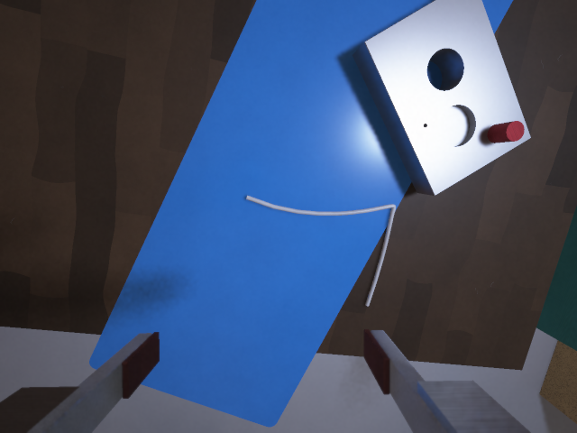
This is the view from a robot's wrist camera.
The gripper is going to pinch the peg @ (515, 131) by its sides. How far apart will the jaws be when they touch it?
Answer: about 19 mm
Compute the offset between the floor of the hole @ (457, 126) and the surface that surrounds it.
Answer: about 9 mm
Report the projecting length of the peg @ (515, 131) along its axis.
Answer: about 23 mm
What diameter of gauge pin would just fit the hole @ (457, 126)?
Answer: about 41 mm
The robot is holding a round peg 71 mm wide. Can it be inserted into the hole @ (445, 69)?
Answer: no
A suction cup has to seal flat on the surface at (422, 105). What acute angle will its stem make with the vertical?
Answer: about 0°
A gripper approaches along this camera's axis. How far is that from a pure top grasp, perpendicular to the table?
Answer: about 12°
